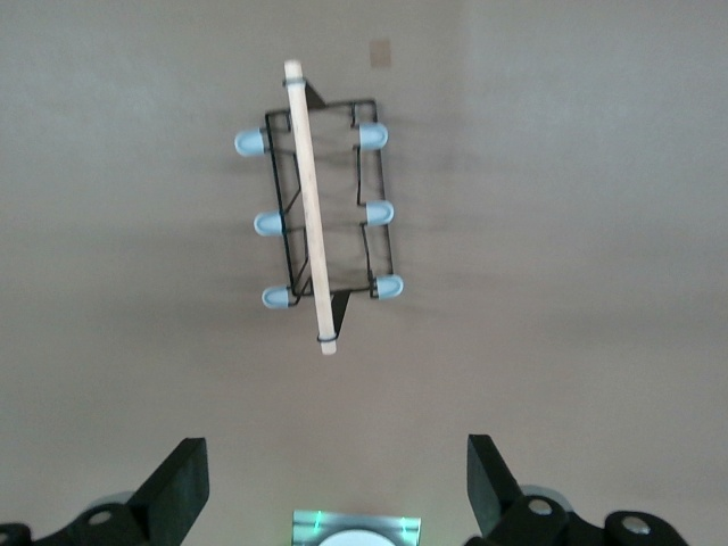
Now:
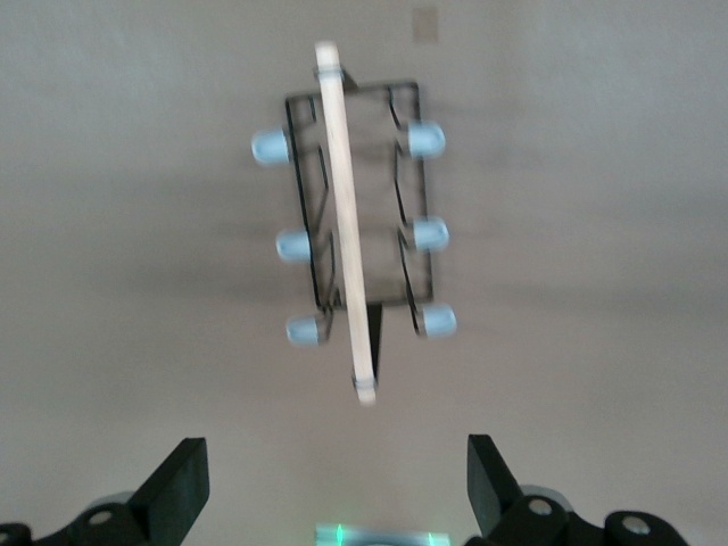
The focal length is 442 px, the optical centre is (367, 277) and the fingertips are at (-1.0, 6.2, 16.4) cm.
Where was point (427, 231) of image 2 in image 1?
[377, 209]
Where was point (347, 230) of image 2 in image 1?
[309, 205]
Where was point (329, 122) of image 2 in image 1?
[293, 118]
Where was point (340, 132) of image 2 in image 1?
[303, 126]
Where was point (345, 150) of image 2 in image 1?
[307, 141]
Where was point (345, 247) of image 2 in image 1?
[308, 220]
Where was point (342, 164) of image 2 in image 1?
[305, 152]
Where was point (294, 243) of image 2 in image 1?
[268, 220]
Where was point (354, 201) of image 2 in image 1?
[315, 182]
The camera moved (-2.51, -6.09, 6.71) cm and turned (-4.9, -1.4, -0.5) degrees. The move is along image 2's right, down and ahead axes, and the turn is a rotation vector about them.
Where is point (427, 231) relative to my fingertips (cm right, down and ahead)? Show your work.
In image 1: (377, 209)
Lens distortion: small
With the camera's turn undone = (377, 209) rotated by (4.9, 1.4, 0.5) degrees = (389, 170)
Disparity in y = 170 - 231 = -61 px
Pixels from centre = 170 - 277 = -107 px
Depth = (focal length * move down - pixels from centre * move ahead) / disparity = (442 * (-6.09) - (-107) * 6.71) / (-61) = (-2691.78 - (-717.97)) / (-61) = -1973.81 / (-61) = 32.4 cm
Right of the camera = (x - centre x) * depth / focal length = (427 - 367) * 32.4 / 442 = 4.4 cm
Down from the camera = (y - centre y) * depth / focal length = (231 - 277) * 32.4 / 442 = -3.4 cm
Offset = (right, down, depth) - fingertips = (4.4, -3.4, 32.4) - (-1.0, 6.2, 16.4) = (5.4, -9.6, 16.0) cm
Between the fingers? no
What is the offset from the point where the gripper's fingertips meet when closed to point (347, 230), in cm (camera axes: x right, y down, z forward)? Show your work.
In image 1: (309, 205)
Lens distortion: small
With the camera's turn undone = (309, 205) rotated by (4.9, 1.4, 0.5) degrees = (320, 165)
Disparity in y = 165 - 230 = -65 px
Pixels from centre = 165 - 277 = -112 px
Depth = (focal length * move down - pixels from centre * move ahead) / disparity = (442 * (-6.09) - (-112) * 6.71) / (-65) = (-2691.78 - (-751.52)) / (-65) = -1940.26 / (-65) = 29.9 cm
Right of the camera = (x - centre x) * depth / focal length = (347 - 367) * 29.9 / 442 = -1.4 cm
Down from the camera = (y - centre y) * depth / focal length = (230 - 277) * 29.9 / 442 = -3.2 cm
Offset = (right, down, depth) - fingertips = (-1.4, -3.2, 29.9) - (-1.0, 6.2, 16.4) = (-0.4, -9.4, 13.5) cm
Between the fingers? no
